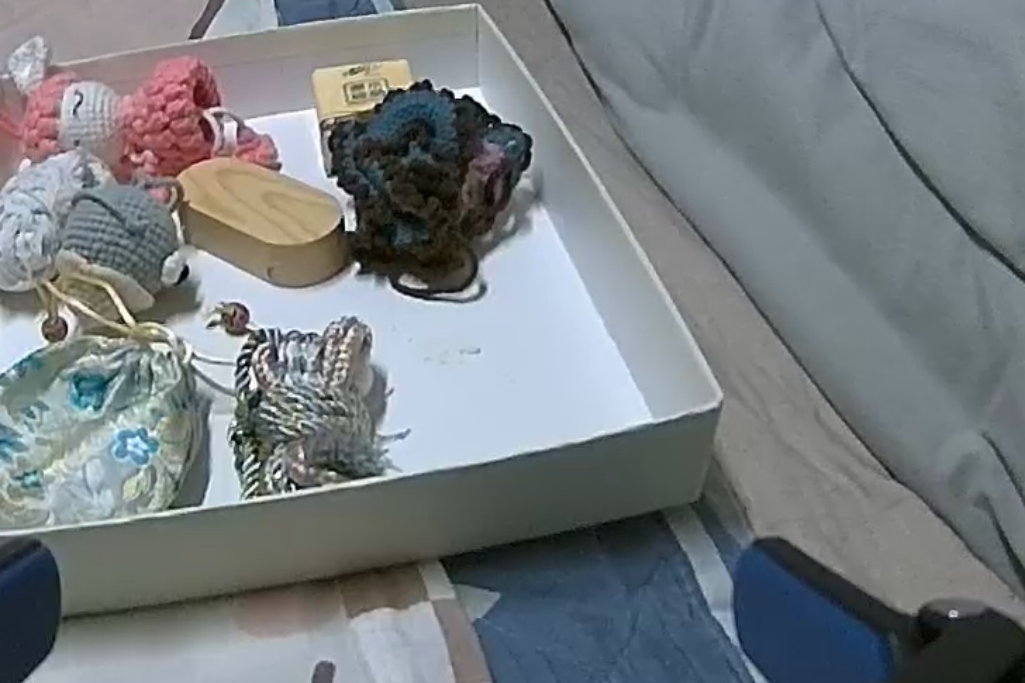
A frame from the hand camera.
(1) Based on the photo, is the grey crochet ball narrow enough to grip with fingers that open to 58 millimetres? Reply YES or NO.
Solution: YES.
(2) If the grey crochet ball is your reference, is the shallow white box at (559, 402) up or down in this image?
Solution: Down.
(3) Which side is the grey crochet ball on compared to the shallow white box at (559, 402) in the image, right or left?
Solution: Left.
